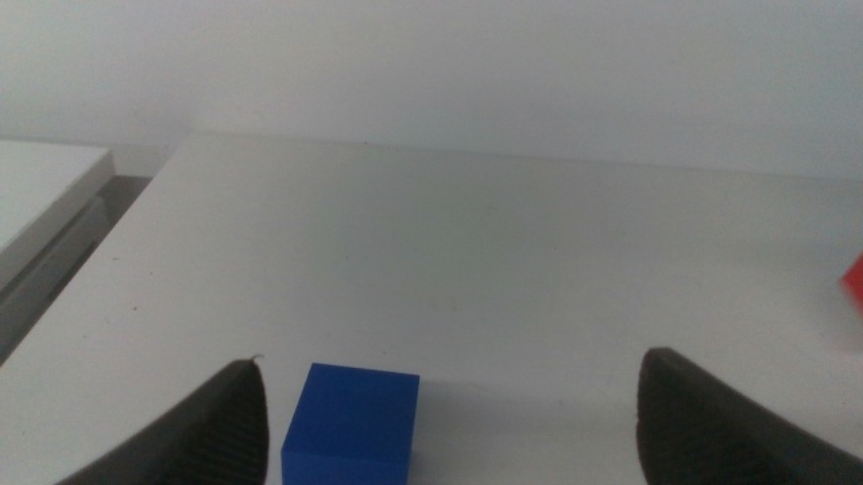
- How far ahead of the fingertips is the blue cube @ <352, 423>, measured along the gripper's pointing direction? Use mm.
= 111
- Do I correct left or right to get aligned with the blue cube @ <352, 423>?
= left
